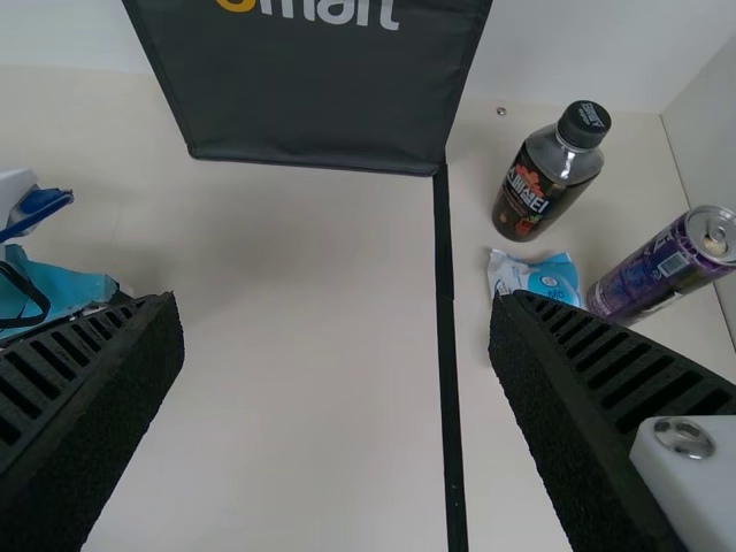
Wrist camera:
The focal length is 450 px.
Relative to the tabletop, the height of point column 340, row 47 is 6.2 in.
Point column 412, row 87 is 4.8 in above the tabletop.
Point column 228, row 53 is 5.7 in above the tabletop.
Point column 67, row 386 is 13.8 in above the tabletop.
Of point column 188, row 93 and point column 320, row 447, point column 320, row 447 is lower.
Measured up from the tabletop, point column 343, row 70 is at 5.3 in.
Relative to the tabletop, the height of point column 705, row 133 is 2.0 in.
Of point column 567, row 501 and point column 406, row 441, point column 406, row 441 is lower.
